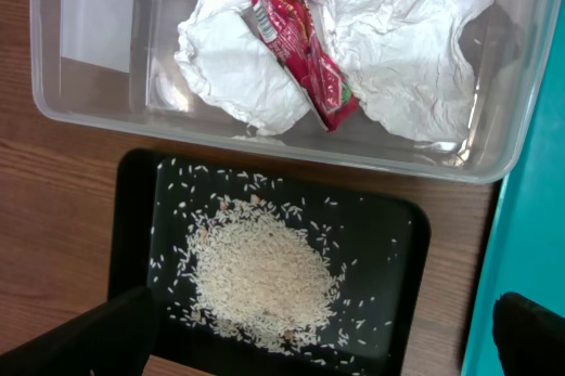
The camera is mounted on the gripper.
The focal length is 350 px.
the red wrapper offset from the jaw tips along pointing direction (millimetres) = 209
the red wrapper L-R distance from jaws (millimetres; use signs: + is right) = -17
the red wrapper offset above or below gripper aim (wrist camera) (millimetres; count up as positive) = +37
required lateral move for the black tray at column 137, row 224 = left
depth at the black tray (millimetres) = 336
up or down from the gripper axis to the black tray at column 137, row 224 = down
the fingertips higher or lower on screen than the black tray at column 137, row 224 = lower
